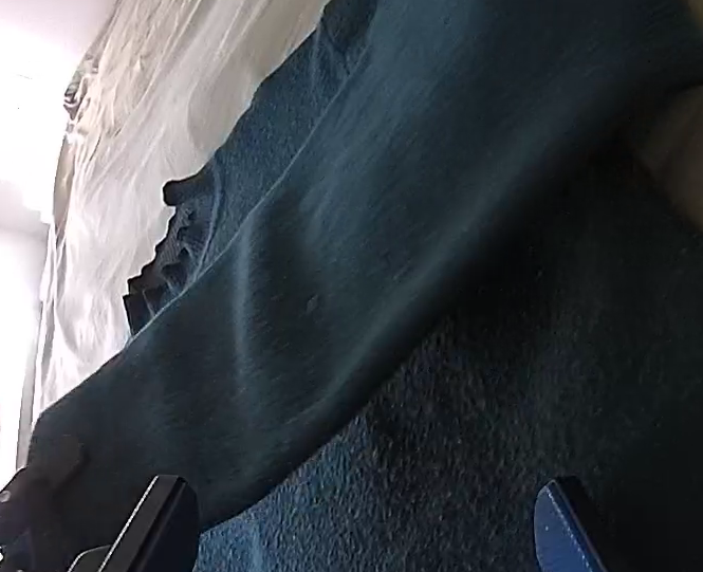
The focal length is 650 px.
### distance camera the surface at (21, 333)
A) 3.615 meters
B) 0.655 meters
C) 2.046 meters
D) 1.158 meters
C) 2.046 meters

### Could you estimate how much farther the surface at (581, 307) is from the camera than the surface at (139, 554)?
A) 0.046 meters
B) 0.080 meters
A) 0.046 meters

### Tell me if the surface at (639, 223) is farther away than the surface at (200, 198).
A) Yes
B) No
B) No

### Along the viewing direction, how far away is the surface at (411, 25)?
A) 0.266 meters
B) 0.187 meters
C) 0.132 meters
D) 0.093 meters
B) 0.187 meters

